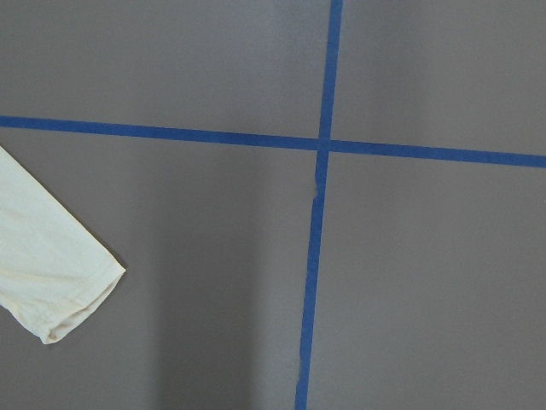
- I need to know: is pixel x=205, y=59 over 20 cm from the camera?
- yes
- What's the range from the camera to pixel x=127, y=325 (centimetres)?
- roughly 35 cm
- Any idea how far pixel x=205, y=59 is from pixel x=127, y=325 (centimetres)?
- roughly 24 cm
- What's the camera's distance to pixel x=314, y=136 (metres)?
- roughly 0.34 m
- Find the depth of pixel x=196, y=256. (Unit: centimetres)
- roughly 34 cm
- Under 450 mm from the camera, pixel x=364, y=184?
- yes
